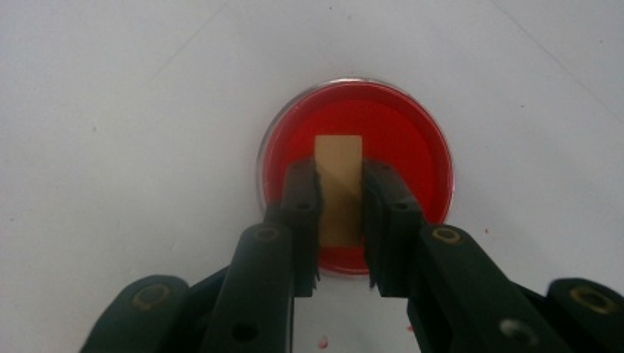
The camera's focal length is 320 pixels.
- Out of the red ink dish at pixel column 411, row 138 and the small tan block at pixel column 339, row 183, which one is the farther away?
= red ink dish
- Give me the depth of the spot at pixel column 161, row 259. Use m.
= 0.129
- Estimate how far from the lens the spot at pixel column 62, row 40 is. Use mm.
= 128
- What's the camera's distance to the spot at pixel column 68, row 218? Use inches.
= 4.9
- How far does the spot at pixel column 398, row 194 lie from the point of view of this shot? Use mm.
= 82
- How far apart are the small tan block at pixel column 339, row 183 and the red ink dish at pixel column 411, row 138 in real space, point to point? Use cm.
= 5.0
